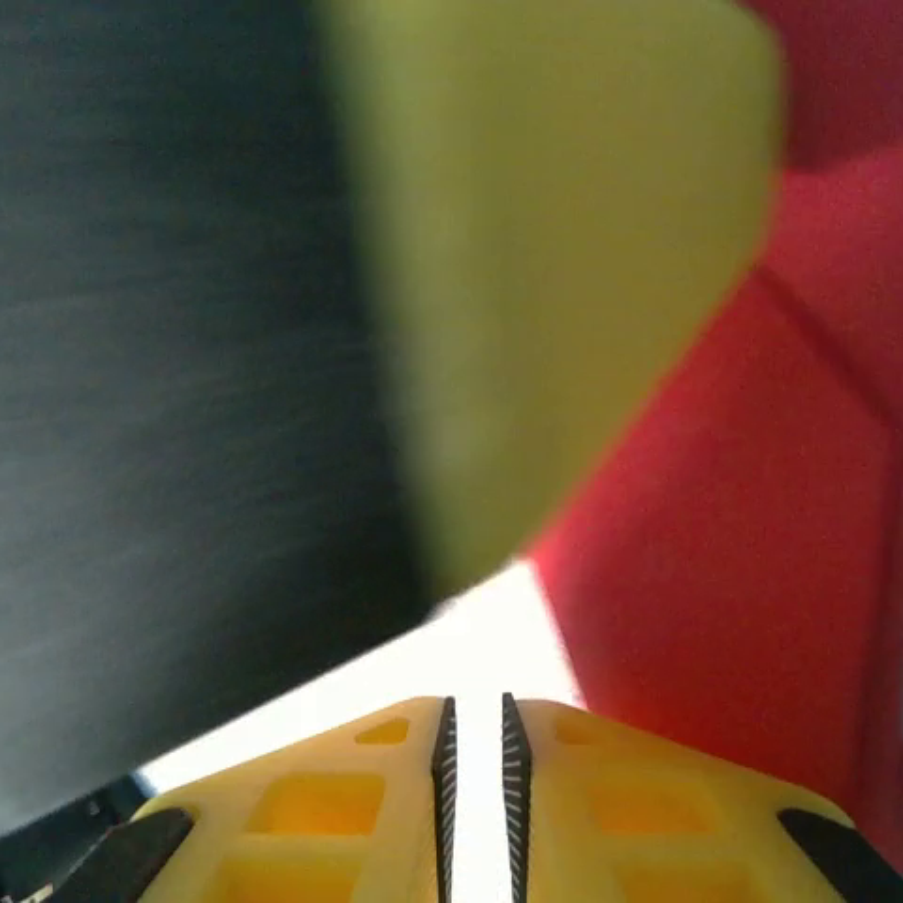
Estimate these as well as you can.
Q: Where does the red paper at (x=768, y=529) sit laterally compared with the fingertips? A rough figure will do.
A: Should be 3 cm to the right.
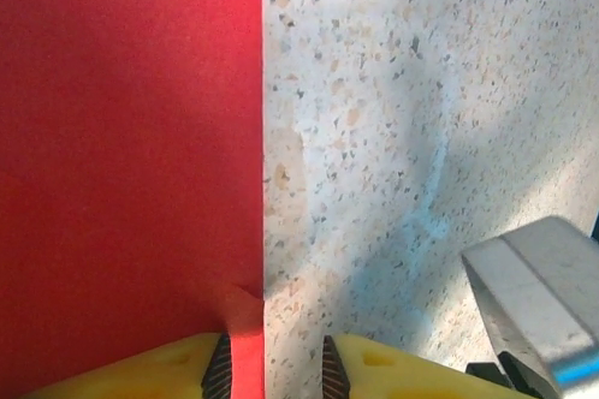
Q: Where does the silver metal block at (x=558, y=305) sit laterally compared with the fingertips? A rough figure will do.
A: Should be 5 cm to the right.
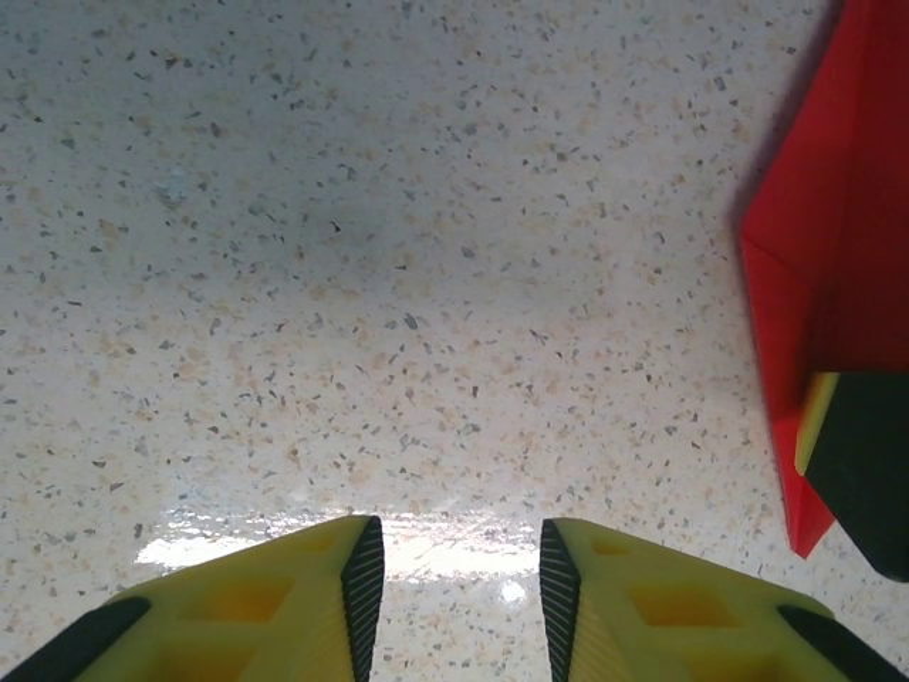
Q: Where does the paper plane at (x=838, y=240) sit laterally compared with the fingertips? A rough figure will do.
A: Should be 13 cm to the right.
